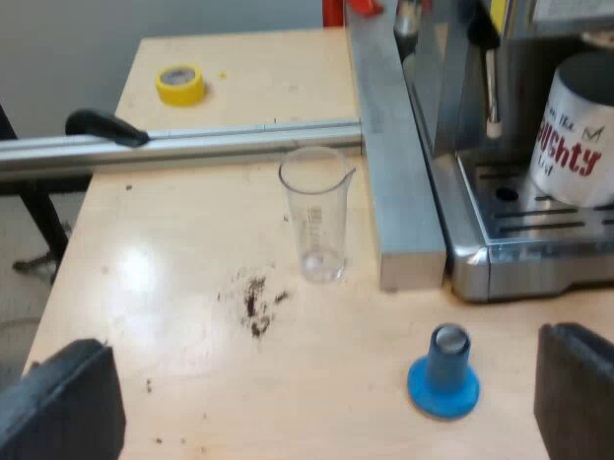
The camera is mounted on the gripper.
### Can you see the espresso machine?
yes

### I'd like the distance from the camera to the spot at (562, 73). Answer in mm. Digits only.
439

### Camera distance of the spot at (199, 154), in mm? Digits only.
627

### How far from the spot at (377, 124) is the white mug located at (581, 129), in mm? Digits only.
199

